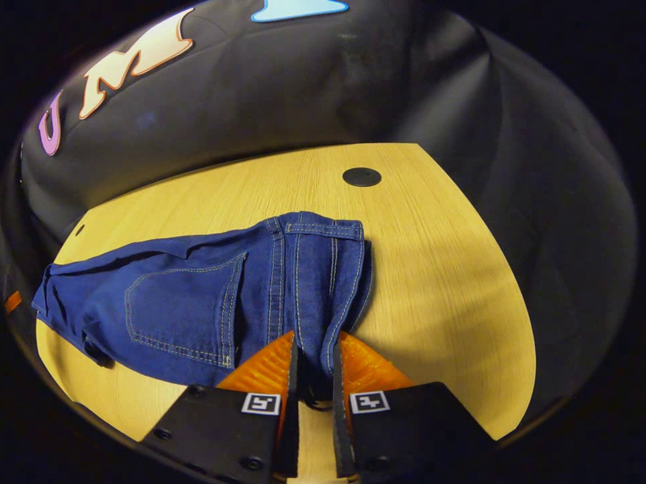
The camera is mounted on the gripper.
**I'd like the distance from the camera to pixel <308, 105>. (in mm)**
about 295 mm

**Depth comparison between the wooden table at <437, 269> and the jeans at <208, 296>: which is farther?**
the wooden table

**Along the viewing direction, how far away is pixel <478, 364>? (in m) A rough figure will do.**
about 0.12 m

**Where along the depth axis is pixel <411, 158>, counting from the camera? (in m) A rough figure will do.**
about 0.34 m

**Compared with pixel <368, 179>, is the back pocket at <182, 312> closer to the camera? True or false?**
true

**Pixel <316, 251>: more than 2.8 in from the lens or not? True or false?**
true

